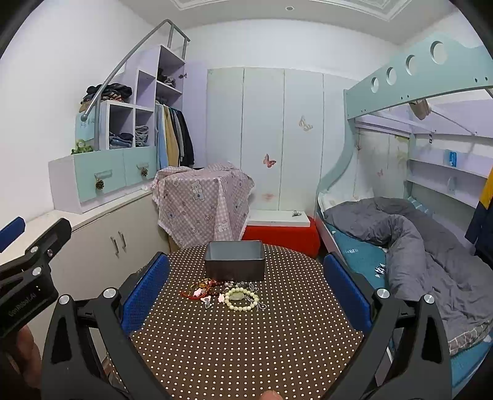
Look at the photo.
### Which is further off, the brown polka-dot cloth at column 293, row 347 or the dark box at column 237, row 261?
The dark box

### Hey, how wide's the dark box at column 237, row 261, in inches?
5.5 inches

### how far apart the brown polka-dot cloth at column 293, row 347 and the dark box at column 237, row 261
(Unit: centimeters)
23.3 centimeters

